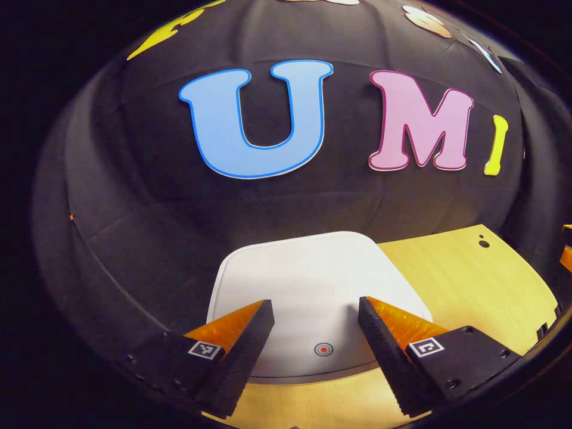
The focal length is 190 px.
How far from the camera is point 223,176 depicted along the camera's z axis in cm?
43.9

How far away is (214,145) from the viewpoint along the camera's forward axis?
385mm

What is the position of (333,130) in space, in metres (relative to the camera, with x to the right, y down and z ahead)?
(0.100, -0.214, 0.380)

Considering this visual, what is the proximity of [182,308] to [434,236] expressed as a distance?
1.131 m

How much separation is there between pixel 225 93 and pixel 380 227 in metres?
0.624

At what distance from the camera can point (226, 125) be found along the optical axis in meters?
0.360

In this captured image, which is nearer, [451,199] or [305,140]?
[305,140]

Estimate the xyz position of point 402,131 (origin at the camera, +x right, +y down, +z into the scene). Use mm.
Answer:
(278, -238, 366)

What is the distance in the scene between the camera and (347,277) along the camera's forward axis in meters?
0.193

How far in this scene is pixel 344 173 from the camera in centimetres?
44.6

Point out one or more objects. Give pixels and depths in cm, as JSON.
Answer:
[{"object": "counter", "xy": [470, 279], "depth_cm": 37.1}]

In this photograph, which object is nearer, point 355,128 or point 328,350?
point 328,350

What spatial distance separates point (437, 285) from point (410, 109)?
575mm

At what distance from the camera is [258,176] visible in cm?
43.8

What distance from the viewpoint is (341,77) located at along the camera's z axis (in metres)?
0.299

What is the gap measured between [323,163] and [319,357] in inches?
16.57

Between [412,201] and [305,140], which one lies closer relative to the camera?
[305,140]

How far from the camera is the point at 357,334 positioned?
128 millimetres
